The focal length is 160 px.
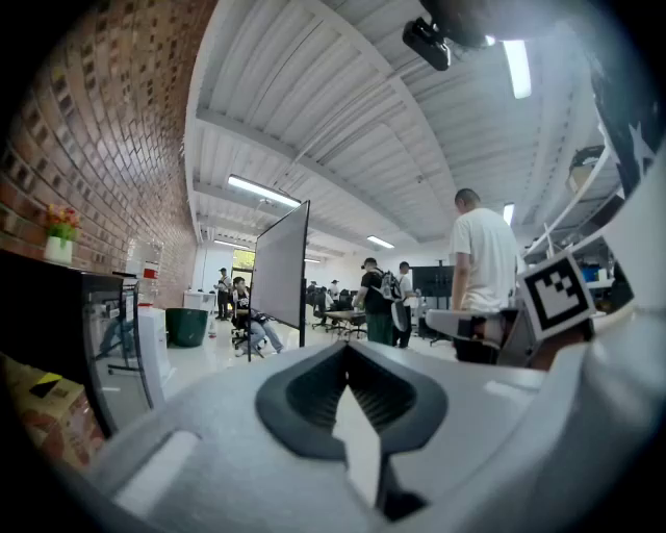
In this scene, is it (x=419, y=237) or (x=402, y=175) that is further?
(x=419, y=237)

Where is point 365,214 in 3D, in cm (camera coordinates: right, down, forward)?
(61.3, -106.1, 320.7)

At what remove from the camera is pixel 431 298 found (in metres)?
2.847

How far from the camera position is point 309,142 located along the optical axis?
1.432 m

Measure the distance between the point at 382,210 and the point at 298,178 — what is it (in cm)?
163.8

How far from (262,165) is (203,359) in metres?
2.690

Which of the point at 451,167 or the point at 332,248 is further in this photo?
the point at 332,248

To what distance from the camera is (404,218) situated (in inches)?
126.55

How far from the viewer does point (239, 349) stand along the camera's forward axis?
1944 mm

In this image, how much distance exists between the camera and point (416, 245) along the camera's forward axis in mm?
4023

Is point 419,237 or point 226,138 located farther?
point 419,237

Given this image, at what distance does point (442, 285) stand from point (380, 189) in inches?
84.59

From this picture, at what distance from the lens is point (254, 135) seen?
1.262 metres

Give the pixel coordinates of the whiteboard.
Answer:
(278, 274)

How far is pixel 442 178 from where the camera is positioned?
6.210 feet

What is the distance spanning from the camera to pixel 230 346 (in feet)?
6.700

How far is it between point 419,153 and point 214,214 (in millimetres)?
4200

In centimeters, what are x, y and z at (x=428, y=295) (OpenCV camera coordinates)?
(184.4, 61.3, 287.6)
